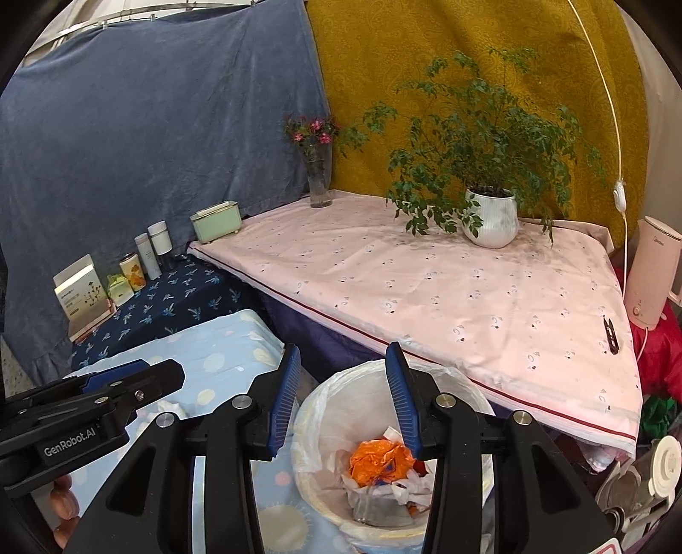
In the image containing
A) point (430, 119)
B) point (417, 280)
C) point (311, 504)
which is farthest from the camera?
point (430, 119)

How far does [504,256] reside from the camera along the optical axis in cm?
55.5

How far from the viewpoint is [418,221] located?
0.59 meters

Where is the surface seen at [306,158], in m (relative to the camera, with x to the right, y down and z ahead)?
(-0.158, -0.554, 1.040)

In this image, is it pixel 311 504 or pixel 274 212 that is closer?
pixel 311 504

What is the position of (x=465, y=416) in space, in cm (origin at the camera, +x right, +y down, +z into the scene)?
(3.8, 4.0, 6.8)

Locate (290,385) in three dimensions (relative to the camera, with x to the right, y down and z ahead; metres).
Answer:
(-0.021, 0.039, 0.098)

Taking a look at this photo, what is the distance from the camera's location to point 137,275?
80.2 cm

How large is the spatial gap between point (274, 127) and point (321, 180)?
34.5cm

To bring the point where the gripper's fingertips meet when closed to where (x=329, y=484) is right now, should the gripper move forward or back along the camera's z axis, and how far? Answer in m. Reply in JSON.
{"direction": "forward", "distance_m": 0.147}

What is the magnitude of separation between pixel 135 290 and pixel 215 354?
0.69 m

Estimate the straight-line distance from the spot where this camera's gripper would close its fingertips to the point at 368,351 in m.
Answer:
0.31

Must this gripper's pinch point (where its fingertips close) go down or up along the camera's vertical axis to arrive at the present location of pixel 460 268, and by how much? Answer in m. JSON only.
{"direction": "up", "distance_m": 0.075}

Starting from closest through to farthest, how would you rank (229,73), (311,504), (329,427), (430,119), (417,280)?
(311,504) < (329,427) < (417,280) < (430,119) < (229,73)

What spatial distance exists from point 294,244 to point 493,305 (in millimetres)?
567

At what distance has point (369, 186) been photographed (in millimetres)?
1137

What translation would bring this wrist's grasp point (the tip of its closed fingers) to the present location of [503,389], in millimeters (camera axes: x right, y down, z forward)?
(205, 96, 146)

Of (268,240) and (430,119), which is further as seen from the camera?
(268,240)

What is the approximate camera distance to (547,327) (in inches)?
13.26

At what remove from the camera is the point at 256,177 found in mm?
1087

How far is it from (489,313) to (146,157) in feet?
3.89

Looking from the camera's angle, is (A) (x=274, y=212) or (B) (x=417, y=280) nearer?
(B) (x=417, y=280)

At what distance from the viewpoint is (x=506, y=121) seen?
1.454ft

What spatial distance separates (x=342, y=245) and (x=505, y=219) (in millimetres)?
433

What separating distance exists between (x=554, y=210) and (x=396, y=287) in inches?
24.69

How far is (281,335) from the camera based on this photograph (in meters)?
0.95

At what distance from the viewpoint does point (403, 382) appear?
92mm
